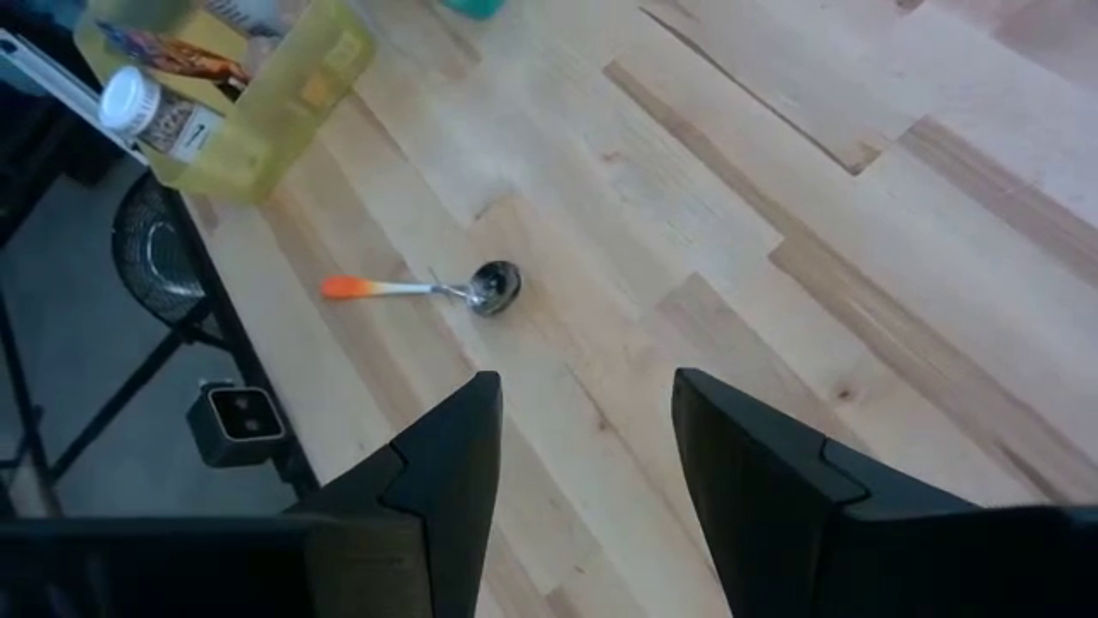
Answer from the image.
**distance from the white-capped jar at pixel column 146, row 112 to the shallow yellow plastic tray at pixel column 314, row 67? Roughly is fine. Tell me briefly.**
Around 112 millimeters.

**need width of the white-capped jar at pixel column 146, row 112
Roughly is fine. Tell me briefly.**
Around 38 millimeters, I'd say.

